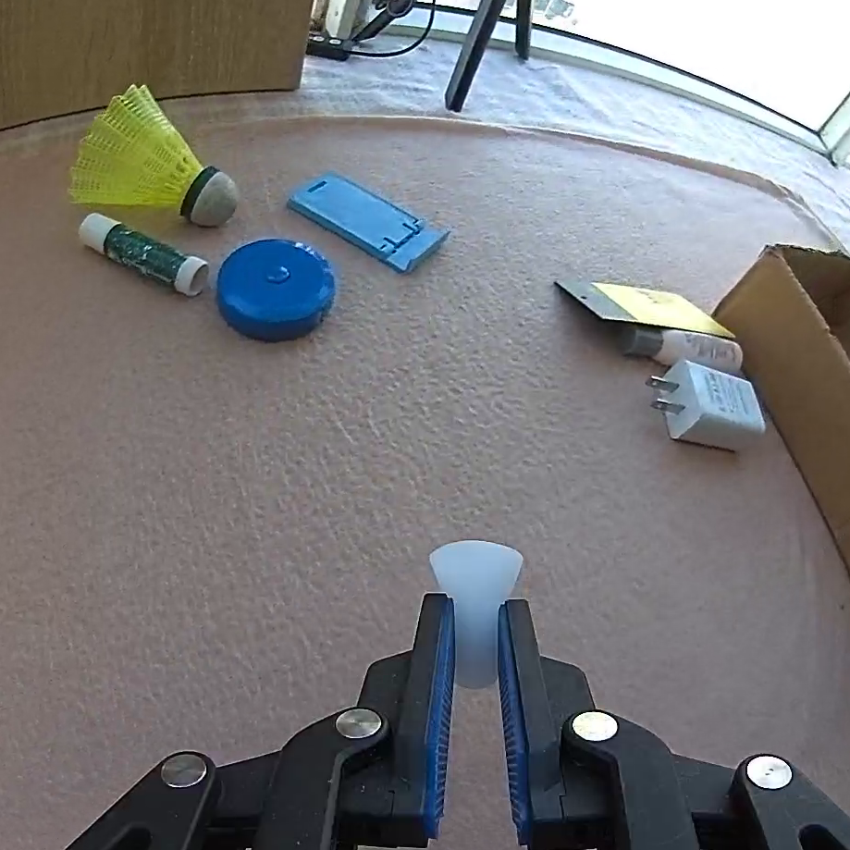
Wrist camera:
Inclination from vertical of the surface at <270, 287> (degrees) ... 89 deg
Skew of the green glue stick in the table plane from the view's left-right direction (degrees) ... 22 deg
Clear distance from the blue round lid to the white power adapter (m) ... 0.147 meters
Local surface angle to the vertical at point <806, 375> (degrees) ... 5 deg
